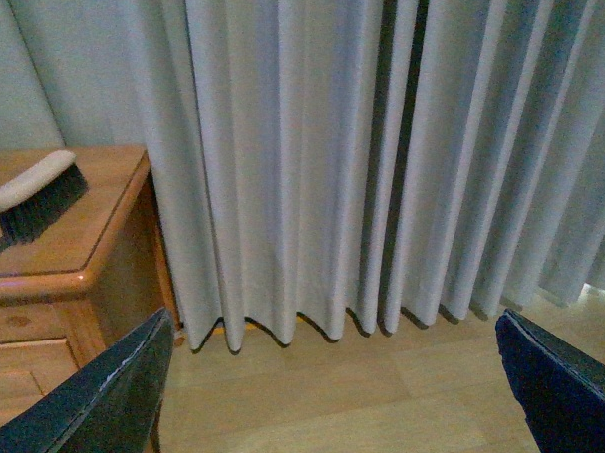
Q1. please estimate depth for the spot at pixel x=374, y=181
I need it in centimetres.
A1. About 82.3 cm.

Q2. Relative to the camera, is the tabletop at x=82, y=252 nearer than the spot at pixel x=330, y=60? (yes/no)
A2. yes

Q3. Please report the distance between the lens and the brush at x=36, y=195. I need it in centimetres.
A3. About 51.4 cm.

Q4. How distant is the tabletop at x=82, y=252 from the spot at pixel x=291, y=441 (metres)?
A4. Around 0.557 m, point to point.

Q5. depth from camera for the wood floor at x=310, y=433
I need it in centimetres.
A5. It's 78.3 cm away.

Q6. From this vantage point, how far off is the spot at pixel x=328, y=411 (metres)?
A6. Looks like 0.830 m.

